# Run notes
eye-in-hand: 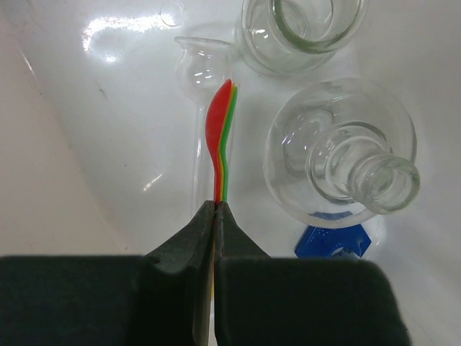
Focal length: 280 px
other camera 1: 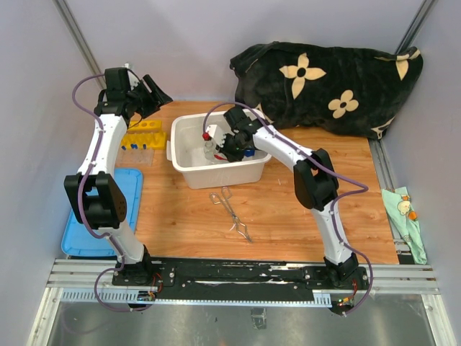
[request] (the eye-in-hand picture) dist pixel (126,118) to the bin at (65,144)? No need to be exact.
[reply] Approximately 0.04 metres.
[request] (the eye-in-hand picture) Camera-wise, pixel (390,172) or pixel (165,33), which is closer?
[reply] That would be pixel (390,172).
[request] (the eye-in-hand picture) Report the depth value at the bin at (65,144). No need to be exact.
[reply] Looks like 0.18 metres.
